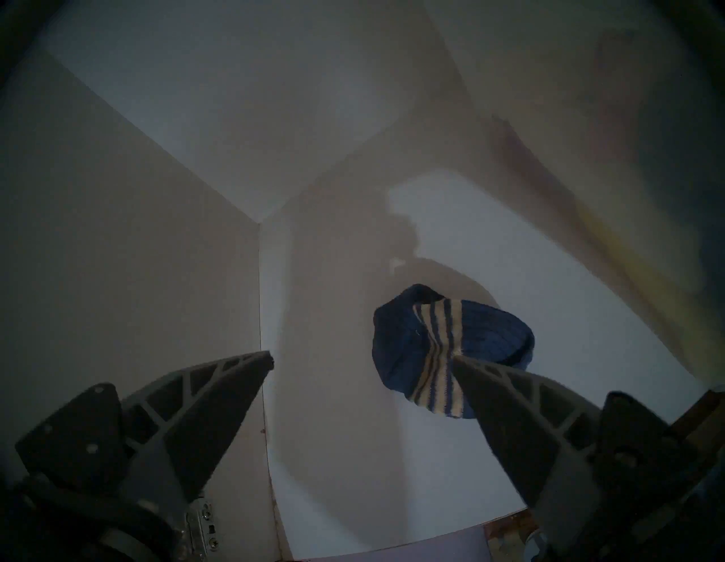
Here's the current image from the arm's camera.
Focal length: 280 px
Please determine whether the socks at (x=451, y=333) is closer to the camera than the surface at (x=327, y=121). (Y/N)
Y
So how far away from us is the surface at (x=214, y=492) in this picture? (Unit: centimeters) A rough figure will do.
22
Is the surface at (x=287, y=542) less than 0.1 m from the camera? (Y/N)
N
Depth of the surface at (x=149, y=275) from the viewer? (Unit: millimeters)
283
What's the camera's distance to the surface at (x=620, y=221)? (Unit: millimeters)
160
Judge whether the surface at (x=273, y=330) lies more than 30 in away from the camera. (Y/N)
N
